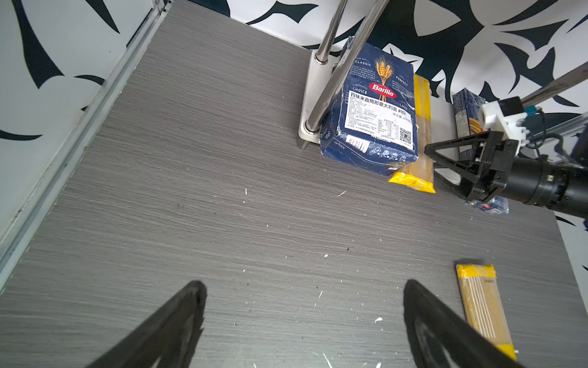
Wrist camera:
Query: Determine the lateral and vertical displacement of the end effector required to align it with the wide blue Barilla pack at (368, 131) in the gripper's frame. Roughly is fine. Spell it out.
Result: right by four inches, up by zero inches
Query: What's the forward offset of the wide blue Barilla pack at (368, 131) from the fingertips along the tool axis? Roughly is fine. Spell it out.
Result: ten inches
